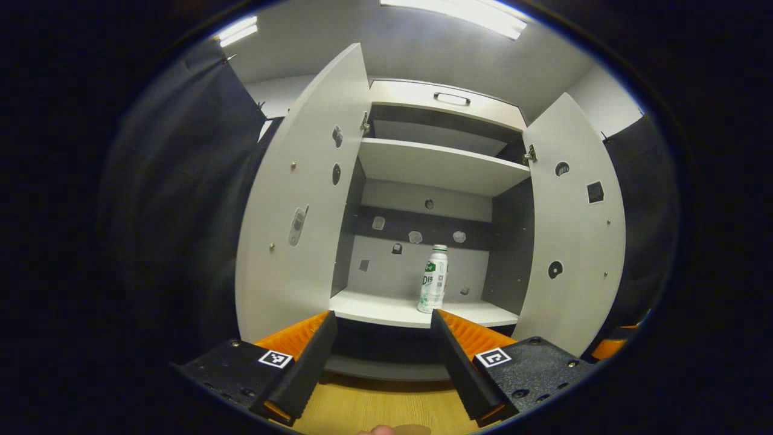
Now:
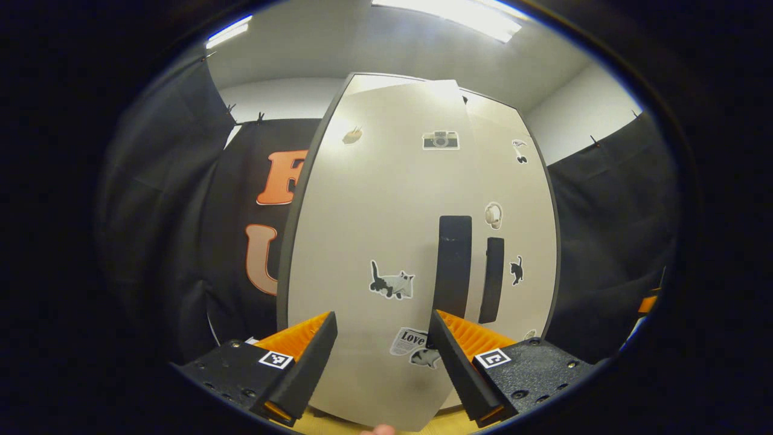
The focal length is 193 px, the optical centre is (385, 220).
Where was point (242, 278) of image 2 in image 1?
hidden
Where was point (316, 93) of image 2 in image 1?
hidden
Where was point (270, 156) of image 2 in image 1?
hidden
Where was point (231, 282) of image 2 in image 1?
hidden
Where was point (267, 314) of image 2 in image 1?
hidden
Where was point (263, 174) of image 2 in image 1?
hidden
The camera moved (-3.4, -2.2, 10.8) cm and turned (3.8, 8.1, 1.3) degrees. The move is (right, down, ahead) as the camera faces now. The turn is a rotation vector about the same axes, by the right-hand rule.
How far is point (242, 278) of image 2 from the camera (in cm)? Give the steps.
Same point in image 1: hidden, so can't triangulate
Depth ≈ 63.2 cm
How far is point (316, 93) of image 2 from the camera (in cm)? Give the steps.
Same point in image 1: hidden, so can't triangulate
Depth ≈ 106.7 cm
